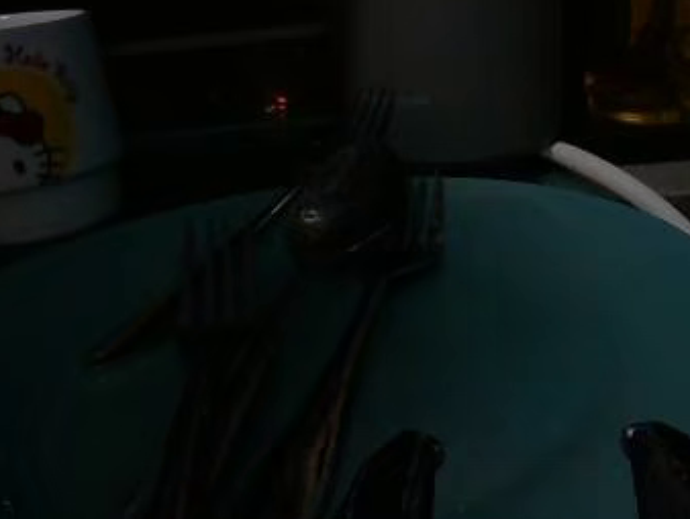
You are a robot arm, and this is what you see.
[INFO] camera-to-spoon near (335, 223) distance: 26.8 cm
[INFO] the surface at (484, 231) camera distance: 26.2 cm
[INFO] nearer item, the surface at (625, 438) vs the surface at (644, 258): The surface at (625, 438)
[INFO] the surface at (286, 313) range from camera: 23.7 cm
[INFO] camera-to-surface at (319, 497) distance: 16.6 cm
